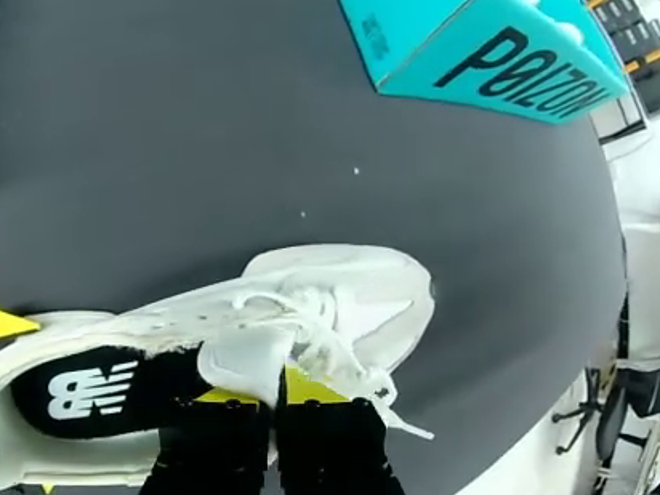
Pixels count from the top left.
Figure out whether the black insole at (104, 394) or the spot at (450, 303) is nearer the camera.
black insole at (104, 394)
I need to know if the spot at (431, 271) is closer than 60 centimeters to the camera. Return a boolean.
true
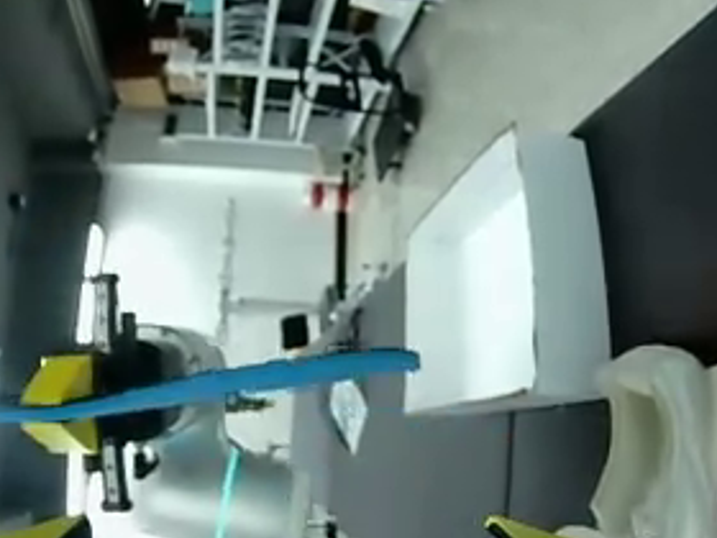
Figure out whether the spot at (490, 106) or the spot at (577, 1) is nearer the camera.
spot at (577, 1)
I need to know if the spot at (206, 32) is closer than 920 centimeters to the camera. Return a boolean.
true
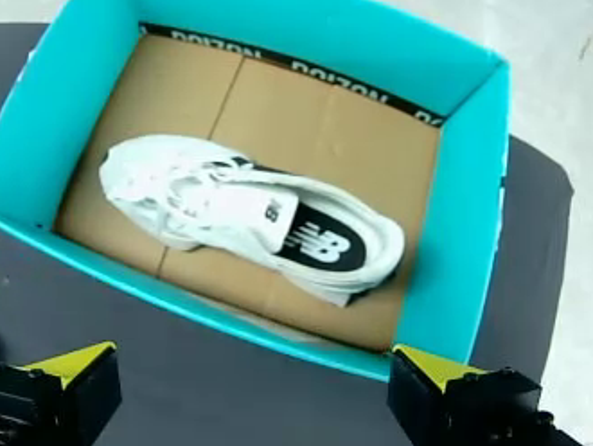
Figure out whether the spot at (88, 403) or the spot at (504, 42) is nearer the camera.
spot at (88, 403)
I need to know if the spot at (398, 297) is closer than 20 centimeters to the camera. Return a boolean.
false
